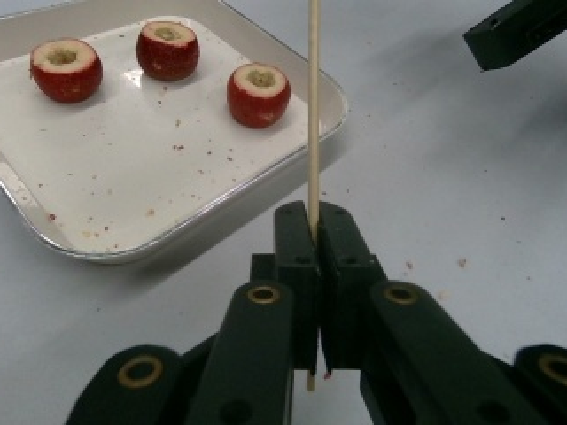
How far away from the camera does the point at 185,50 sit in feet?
0.611

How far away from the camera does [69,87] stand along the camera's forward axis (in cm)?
16.6

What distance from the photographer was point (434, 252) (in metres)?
0.168

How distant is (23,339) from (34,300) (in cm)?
1.3

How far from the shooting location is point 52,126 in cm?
16.6

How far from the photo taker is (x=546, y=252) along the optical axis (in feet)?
0.587

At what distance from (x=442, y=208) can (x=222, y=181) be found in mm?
103

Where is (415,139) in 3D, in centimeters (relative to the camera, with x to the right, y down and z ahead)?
(7.1, -4.0, 21.1)

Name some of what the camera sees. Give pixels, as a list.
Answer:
- thin wooden skewer (314, 114)

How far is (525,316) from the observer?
0.514 ft

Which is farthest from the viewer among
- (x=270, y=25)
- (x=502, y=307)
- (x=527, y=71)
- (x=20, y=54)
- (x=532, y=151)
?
(x=527, y=71)

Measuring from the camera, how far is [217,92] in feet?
0.654

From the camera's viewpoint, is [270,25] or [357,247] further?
[270,25]

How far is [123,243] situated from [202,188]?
39 mm

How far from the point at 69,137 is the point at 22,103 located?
0.032 m

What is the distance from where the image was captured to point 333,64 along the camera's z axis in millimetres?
240

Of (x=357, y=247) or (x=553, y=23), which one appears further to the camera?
(x=553, y=23)

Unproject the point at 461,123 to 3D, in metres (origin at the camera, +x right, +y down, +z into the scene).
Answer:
(0.103, -0.052, 0.227)
